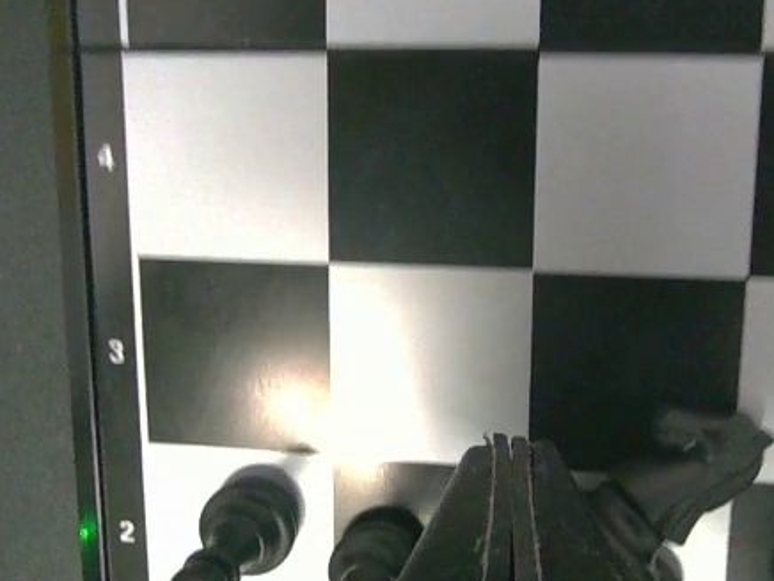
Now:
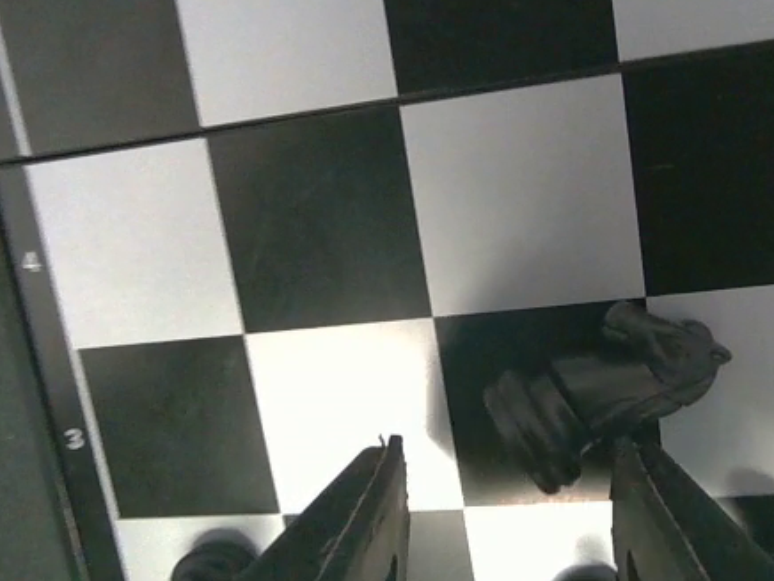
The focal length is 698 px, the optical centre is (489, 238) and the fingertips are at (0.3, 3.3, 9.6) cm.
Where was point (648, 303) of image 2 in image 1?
[748, 287]
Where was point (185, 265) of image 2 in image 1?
[278, 183]
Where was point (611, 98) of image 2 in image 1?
[749, 82]
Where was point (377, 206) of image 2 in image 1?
[496, 153]
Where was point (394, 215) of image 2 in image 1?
[513, 164]
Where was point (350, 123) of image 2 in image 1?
[485, 64]
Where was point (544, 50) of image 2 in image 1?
[692, 24]
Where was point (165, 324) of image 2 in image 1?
[244, 241]
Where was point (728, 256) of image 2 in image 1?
out of view
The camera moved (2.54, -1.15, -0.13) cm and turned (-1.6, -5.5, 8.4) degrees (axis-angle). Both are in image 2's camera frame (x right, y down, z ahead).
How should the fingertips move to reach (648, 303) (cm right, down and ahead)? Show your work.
Same point in image 1: (748, 287)
Lens distortion: small
Without the rotation = (748, 287) rotated by (1.6, 5.5, -8.4) degrees = (830, 224)
Parallax in x = 830 − 648 = 182 px
Pixels from centre = 830 − 489 = 341 px
Depth = (focal length × move right − pixels from centre × move ahead) ÷ parallax = (698 × 2.54 − 341 × (-0.13)) ÷ 182 = (1772.92 − (-44.33)) ÷ 182 = 1817.25 ÷ 182 = 10.0 cm
Right of the camera = (x − centre x) × depth ÷ focal length = (648 − 489) × 10.0 ÷ 698 = 2.3 cm
Down from the camera = (y − centre y) × depth ÷ focal length = (303 − 238) × 10.0 ÷ 698 = 0.9 cm
From the fingertips = (right, down, depth) − fingertips = (2.3, 0.9, 10.0) − (0.3, 3.3, 9.6) = (2.0, -2.4, 0.4) cm
Is that point where the fingertips would close? no
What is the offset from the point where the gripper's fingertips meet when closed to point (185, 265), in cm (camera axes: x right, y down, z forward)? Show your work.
Same point in image 1: (278, 183)
Lens distortion: small
Without the rotation = (278, 183) rotated by (1.6, 5.5, -8.4) degrees = (342, 191)
Parallax in x = 342 − 185 = 157 px
Pixels from centre = 342 − 489 = -147 px
Depth = (focal length × move right − pixels from centre × move ahead) ÷ parallax = (698 × 2.54 − (-147) × (-0.13)) ÷ 157 = (1772.92 − 19.11) ÷ 157 = 1753.81 ÷ 157 = 11.2 cm
Right of the camera = (x − centre x) × depth ÷ focal length = (185 − 489) × 11.2 ÷ 698 = -4.9 cm
Down from the camera = (y − centre y) × depth ÷ focal length = (265 − 238) × 11.2 ÷ 698 = 0.4 cm
From the fingertips = (right, down, depth) − fingertips = (-4.9, 0.4, 11.2) − (0.3, 3.3, 9.6) = (-5.2, -2.9, 1.6) cm
Is that point where the fingertips would close? no
